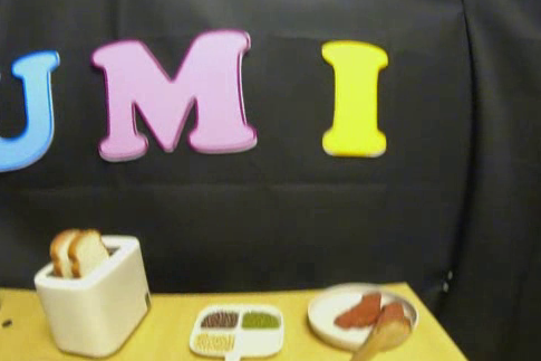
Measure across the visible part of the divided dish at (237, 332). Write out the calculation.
Physical span ≈ 16.6 cm
Edges: (189, 337), (284, 334)
Apparent span = √((284 − 189)² + (337 − 334)²) = 95 px
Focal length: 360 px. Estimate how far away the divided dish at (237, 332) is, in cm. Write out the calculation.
Distance from the camera = focal length × physical span ÷ apparent span = 360 × 16.6 ÷ 95 = 62.9 cm
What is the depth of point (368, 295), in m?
0.665
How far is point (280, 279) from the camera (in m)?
0.893
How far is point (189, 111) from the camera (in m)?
0.734
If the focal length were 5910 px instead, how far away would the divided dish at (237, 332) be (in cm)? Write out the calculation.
Distance from the camera = focal length × physical span ÷ apparent span = 5910 × 16.6 ÷ 95 = 1032.7 cm
